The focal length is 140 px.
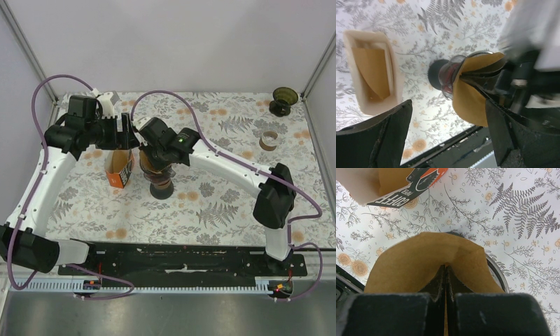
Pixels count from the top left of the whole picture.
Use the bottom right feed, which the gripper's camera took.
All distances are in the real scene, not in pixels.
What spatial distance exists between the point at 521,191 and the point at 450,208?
0.475ft

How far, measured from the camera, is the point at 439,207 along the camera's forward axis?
286mm

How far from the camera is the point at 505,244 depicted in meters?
0.298

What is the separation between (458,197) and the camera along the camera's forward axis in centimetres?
28.0

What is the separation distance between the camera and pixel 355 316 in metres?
0.031

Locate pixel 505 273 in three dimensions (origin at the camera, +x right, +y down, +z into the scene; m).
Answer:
(0.134, 0.049, 0.314)

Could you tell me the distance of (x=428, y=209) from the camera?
0.944 feet

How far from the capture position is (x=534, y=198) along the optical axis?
0.275 metres

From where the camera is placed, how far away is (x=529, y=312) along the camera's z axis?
0.102ft

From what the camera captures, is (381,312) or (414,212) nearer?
(381,312)

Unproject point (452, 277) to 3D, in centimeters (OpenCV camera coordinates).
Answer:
(0.4, 1.9, 10.6)

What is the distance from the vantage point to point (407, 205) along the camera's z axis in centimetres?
28.7

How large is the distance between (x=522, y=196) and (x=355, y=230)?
14.34 inches

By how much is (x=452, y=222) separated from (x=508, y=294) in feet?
0.882

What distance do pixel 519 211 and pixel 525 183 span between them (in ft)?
0.176

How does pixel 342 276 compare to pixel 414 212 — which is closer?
pixel 414 212

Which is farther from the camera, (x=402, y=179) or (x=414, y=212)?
(x=414, y=212)
